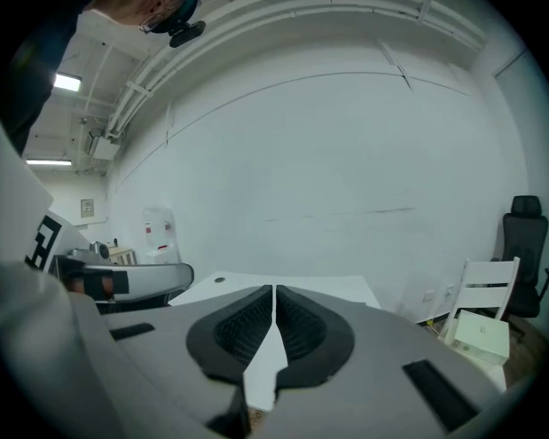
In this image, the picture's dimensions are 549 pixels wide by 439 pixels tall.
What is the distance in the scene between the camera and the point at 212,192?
3.506 feet

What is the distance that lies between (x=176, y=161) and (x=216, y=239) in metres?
0.975

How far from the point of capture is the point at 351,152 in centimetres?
73.0

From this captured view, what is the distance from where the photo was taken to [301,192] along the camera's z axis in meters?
0.853

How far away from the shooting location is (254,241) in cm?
99.6

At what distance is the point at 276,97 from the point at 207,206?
3.479 ft

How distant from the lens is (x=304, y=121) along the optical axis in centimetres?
78.8

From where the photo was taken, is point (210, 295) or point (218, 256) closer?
point (210, 295)

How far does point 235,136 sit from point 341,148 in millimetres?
802

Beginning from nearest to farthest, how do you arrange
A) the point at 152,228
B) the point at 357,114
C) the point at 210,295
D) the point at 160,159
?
the point at 210,295 < the point at 357,114 < the point at 152,228 < the point at 160,159

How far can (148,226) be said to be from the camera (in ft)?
3.530

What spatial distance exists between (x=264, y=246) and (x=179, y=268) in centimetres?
87.2

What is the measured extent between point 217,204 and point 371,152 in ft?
3.905

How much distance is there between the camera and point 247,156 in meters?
0.938

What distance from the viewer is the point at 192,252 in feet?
4.020

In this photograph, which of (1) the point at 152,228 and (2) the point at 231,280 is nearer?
(2) the point at 231,280

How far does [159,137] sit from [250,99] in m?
1.404

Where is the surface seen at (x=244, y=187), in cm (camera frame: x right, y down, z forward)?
(-22.6, -23.9, 97.3)

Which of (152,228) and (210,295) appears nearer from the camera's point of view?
(210,295)

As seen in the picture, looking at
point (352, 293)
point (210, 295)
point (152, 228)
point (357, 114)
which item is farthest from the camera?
point (152, 228)

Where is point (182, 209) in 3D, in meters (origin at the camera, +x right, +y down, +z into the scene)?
(-0.950, -0.099, 1.216)

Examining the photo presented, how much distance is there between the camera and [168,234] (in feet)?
4.110

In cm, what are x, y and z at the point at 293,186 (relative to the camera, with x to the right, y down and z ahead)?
(12.3, -21.7, 86.6)
